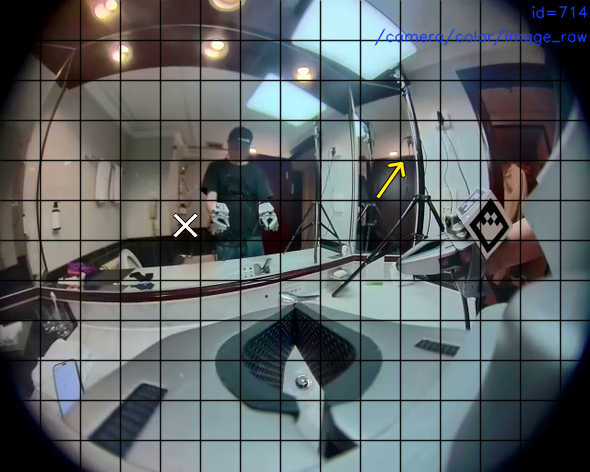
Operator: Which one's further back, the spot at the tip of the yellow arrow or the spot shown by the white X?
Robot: The spot shown by the white X.
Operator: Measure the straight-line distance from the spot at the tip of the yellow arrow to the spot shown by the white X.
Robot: Roughly 90.4 inches.
